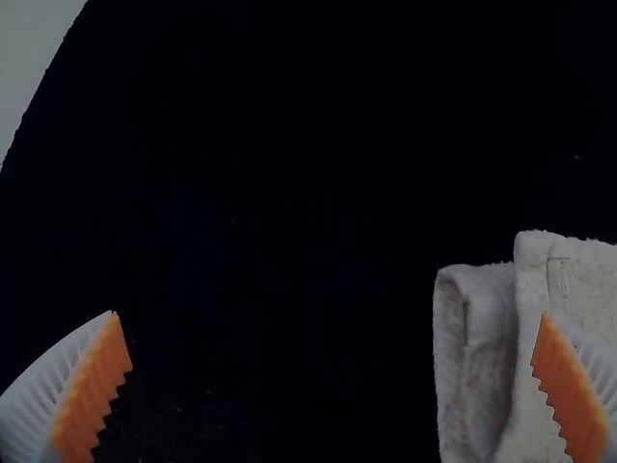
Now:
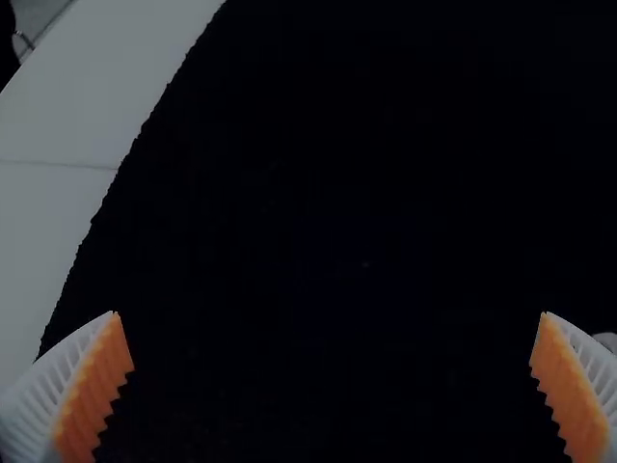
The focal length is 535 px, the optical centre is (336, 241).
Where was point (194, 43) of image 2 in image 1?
[73, 24]
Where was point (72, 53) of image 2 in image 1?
out of view
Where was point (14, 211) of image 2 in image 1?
out of view
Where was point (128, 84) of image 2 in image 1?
[14, 77]
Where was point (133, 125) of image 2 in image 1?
[17, 117]
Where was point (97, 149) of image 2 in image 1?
out of view
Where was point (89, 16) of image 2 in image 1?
out of view
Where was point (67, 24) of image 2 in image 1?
out of view
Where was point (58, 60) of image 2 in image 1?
out of view
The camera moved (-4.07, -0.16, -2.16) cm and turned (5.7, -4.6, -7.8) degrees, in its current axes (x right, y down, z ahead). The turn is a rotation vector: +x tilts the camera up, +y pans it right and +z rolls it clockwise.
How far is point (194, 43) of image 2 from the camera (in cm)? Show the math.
In image 1: (73, 24)
Lens distortion: too large to triangulate
Estimated depth ≈ 37.6 cm
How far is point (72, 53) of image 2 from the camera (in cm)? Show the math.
In image 1: out of view, so can't triangulate
Estimated depth ≈ 39.3 cm
